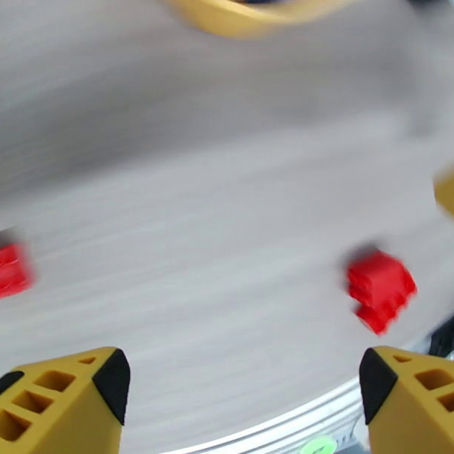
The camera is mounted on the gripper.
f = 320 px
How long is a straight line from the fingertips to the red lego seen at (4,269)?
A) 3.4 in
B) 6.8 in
B)
